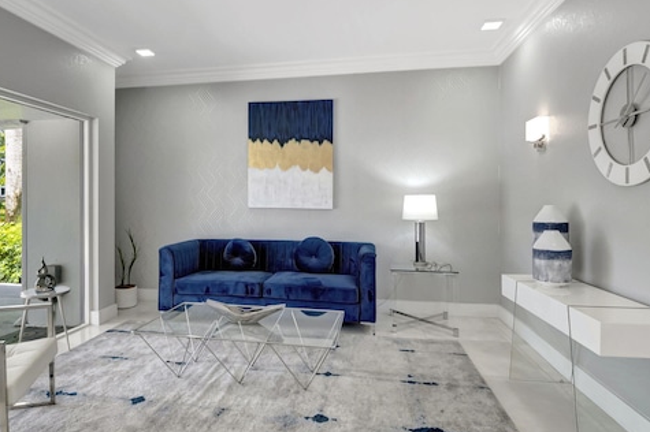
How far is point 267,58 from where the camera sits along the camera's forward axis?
15.2 feet

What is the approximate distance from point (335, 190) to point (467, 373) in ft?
7.82

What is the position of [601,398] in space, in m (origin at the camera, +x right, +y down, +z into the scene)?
(1.60, 1.06, 2.74)

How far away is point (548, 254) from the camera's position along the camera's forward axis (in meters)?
2.86

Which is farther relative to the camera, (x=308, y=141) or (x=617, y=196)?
(x=308, y=141)

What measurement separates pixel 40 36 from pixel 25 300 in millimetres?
2194

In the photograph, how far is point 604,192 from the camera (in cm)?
278

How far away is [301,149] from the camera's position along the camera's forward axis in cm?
492

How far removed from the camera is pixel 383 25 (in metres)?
3.88

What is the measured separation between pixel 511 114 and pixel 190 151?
3.48 metres

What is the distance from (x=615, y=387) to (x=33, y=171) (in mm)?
4421

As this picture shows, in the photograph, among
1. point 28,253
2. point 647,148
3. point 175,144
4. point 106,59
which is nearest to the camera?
point 647,148

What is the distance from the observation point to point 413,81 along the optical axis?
4.79m

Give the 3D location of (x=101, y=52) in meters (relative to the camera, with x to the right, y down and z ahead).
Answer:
(-2.19, -1.61, 4.08)

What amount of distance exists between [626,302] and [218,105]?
13.9 feet

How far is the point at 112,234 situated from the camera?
4.46 metres

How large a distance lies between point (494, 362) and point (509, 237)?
4.68 ft

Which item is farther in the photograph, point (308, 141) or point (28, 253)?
point (308, 141)

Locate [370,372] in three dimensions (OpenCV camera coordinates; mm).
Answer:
(308, 1106, 3163)

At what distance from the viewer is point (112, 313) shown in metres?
4.40

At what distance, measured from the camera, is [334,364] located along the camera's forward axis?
3.30 meters

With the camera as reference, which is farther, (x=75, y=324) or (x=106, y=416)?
(x=75, y=324)

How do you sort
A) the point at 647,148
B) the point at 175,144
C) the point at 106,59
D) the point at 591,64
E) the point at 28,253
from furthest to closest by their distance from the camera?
the point at 175,144
the point at 106,59
the point at 28,253
the point at 591,64
the point at 647,148
